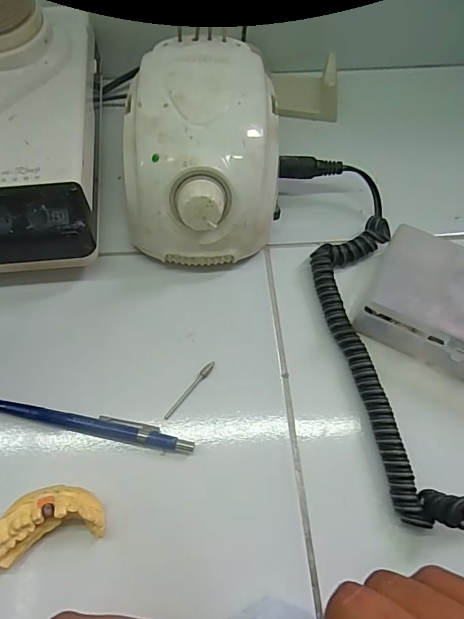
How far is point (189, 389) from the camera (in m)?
0.260
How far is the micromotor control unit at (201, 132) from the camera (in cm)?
29.3
